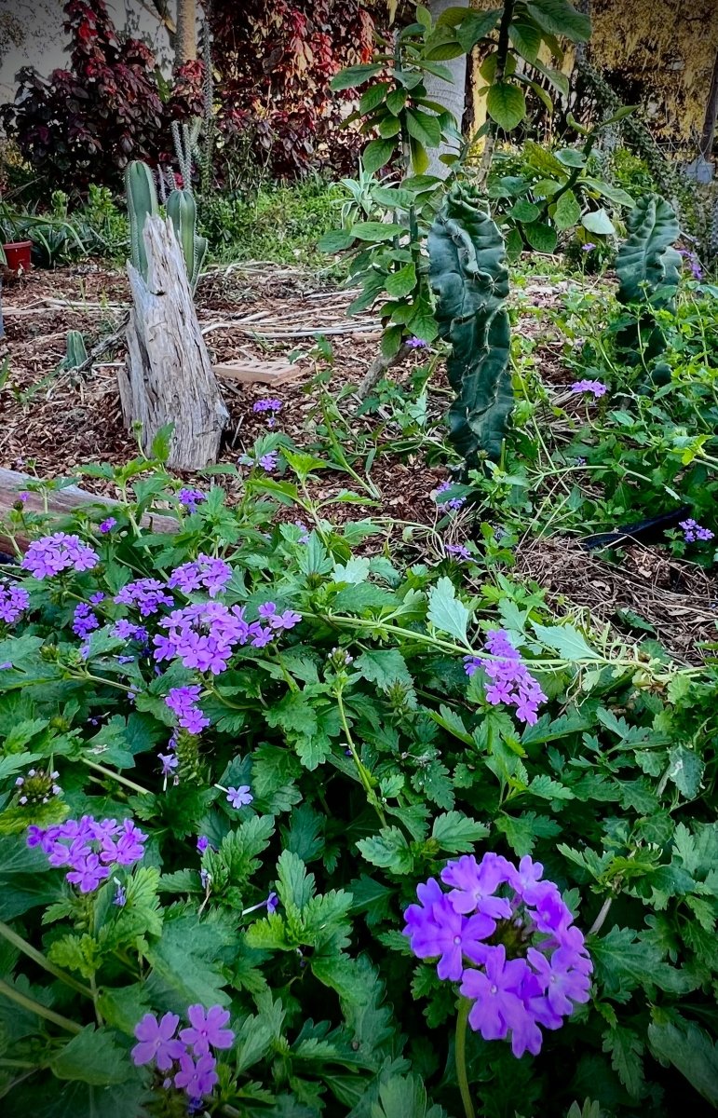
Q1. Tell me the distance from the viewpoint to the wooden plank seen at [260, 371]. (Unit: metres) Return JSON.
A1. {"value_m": 2.18}

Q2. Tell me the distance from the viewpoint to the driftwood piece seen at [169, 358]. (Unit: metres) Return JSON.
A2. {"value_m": 1.91}

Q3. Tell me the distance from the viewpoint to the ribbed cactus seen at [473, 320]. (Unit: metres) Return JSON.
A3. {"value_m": 1.50}

